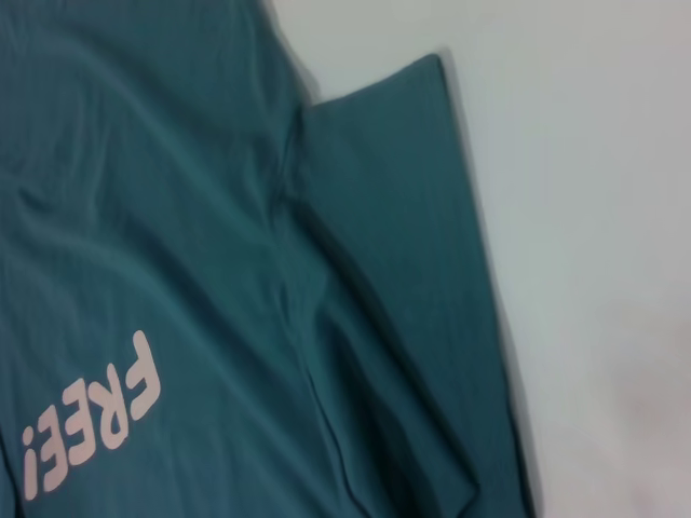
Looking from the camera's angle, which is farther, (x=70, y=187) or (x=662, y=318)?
(x=70, y=187)

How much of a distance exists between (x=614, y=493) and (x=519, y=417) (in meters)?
0.039

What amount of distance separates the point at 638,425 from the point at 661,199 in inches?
2.93

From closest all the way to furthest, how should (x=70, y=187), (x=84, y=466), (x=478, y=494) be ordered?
(x=478, y=494)
(x=84, y=466)
(x=70, y=187)

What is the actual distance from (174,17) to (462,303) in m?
0.278

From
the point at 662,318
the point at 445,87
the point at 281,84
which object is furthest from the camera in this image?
the point at 281,84

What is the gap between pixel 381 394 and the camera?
27.3 centimetres

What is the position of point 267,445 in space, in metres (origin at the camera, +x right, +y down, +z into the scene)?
(-0.040, 0.087, 0.312)

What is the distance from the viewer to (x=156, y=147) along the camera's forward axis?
1.345 feet

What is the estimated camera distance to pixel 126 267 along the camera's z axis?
16.17 inches

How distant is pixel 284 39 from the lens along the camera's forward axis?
346mm

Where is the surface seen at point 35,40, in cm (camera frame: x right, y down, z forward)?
(-26.3, -18.4, 54.8)

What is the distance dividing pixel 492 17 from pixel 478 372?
14.2 cm

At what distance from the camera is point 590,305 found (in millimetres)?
228

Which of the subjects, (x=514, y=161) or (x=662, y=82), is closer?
(x=662, y=82)

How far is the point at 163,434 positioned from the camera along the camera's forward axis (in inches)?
14.56

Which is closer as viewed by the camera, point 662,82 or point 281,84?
point 662,82

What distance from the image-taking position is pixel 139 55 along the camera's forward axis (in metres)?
0.435

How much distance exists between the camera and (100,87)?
465mm

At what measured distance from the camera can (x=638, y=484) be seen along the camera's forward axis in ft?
0.698

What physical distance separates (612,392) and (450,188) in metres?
0.100

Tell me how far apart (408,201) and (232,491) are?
16.9cm

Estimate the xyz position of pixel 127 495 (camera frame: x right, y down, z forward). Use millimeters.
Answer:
(-131, 137, 386)
